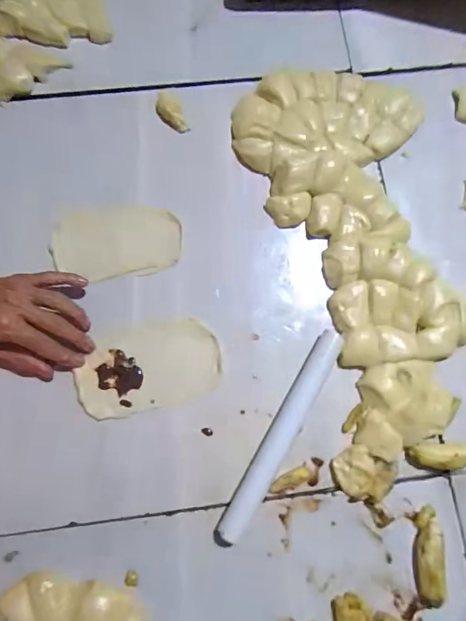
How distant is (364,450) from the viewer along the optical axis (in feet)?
1.41

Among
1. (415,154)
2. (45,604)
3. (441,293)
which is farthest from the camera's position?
(415,154)

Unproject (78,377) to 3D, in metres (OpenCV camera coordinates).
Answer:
(-0.167, 0.072, 0.445)

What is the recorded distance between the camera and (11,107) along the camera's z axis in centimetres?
51.1

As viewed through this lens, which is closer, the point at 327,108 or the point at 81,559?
the point at 81,559

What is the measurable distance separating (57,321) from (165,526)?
24.0 centimetres

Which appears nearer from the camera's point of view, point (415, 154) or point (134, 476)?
point (134, 476)

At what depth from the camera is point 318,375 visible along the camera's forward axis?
45.3cm

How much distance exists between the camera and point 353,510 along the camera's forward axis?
1.417 feet

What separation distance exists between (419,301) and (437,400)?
108 mm

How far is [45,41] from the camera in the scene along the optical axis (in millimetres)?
521

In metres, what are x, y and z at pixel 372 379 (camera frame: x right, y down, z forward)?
(0.149, 0.074, 0.446)

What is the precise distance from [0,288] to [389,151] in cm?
47.3

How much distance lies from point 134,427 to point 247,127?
370 mm

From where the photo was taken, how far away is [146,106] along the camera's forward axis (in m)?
0.51

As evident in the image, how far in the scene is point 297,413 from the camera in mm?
448

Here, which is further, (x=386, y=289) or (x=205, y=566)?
(x=386, y=289)

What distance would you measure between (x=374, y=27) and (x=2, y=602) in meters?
0.81

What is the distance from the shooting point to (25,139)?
51.2 centimetres

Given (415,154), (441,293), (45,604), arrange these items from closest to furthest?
(45,604), (441,293), (415,154)

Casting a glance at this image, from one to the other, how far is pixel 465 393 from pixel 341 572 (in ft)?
0.77

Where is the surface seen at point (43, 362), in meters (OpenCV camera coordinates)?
(-0.198, 0.055, 0.430)

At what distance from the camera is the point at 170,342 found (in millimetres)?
460
